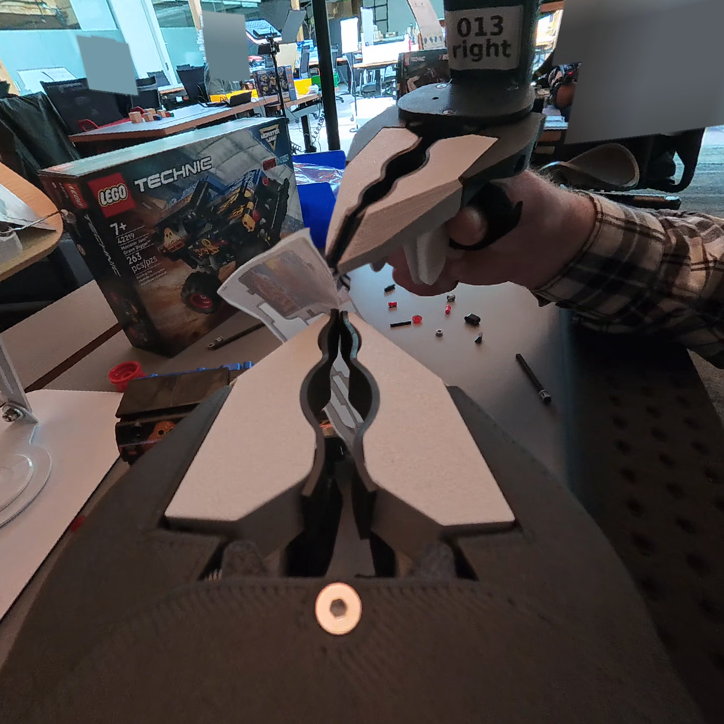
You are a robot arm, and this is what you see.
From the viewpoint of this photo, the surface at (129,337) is 16.2 inches away.
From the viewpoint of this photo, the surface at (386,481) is 2.8 inches away.
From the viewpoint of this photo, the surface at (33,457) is 11.6 inches away.
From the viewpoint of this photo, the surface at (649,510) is 8.9 inches away.
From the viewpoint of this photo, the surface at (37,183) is 95.0 inches away.
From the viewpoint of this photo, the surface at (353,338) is 4.6 inches away.
